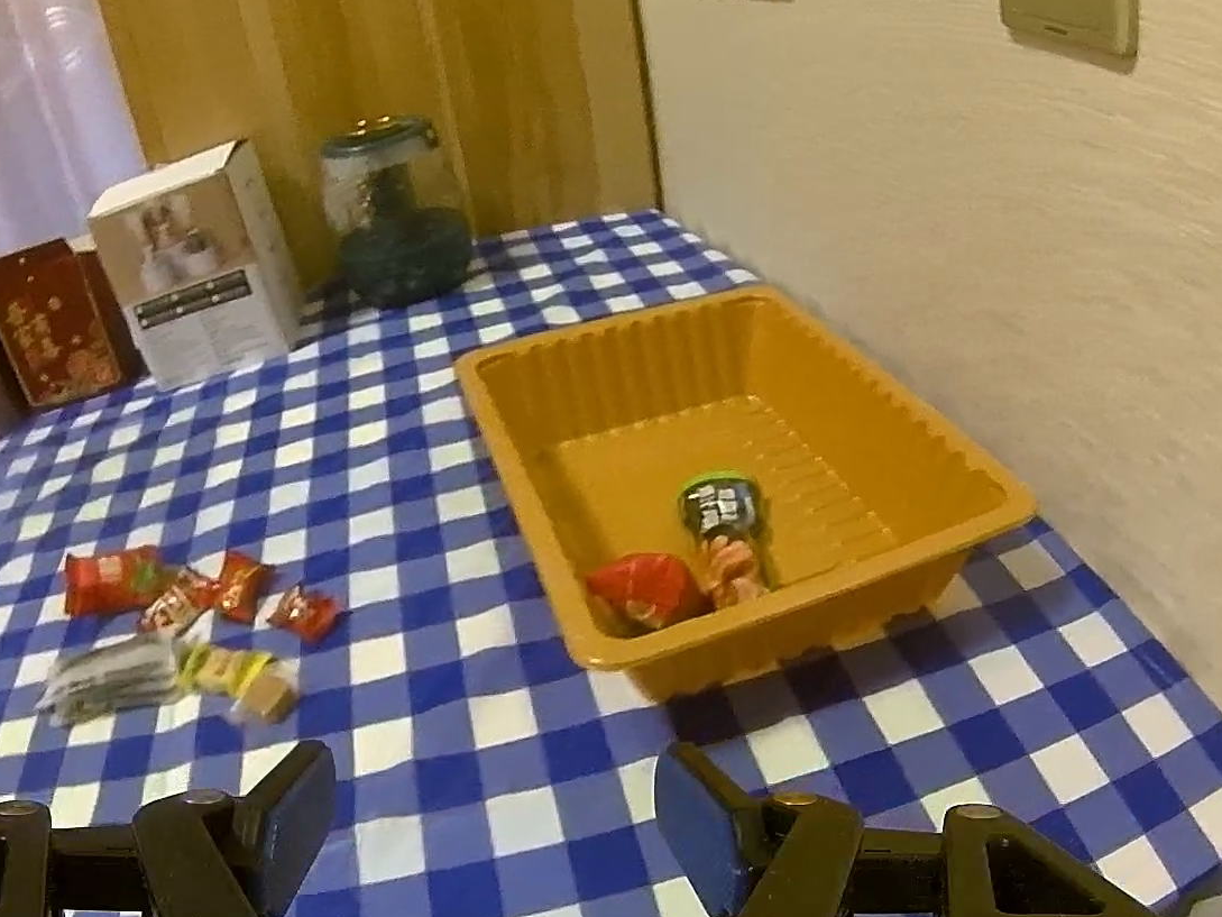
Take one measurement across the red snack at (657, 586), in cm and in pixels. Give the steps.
True size ≈ 3.7 cm
Edge pixels: (611, 606), (691, 572)
Apparent size = √((691 − 611)² + (606 − 572)²) = 87 px
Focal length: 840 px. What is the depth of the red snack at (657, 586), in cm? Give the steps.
Depth = focal length × true size ÷ apparent size = 840 × 3.7 ÷ 87 = 35.7 cm
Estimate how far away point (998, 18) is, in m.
0.291
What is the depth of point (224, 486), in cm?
57.6
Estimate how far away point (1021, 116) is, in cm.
30.8
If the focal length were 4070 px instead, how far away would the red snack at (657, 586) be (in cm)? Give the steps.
Depth = focal length × true size ÷ apparent size = 4070 × 3.7 ÷ 87 = 173.1 cm
